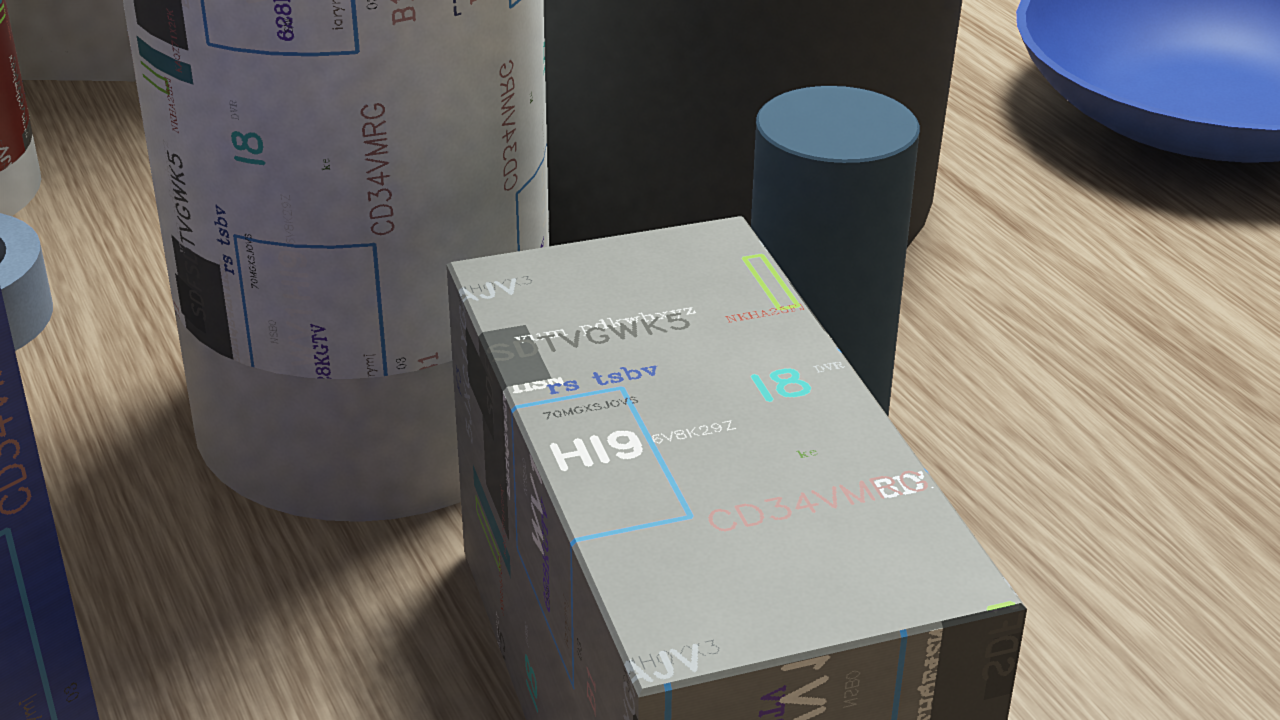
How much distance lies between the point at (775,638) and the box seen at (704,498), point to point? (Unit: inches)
1.4
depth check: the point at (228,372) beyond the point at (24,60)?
No.
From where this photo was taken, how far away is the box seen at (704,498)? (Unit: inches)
11.8
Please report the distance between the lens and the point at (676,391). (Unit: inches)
12.8
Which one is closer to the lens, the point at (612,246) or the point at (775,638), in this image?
point at (775,638)
